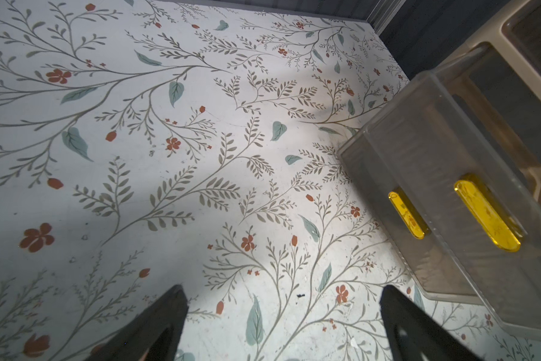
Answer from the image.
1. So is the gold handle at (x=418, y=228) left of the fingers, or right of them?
It's right for the gold handle at (x=418, y=228).
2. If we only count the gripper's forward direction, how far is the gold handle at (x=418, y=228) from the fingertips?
Approximately 0.090 meters.
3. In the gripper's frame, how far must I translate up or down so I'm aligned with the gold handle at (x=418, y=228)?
Move 0.038 meters down.
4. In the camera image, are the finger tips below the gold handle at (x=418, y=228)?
Yes.
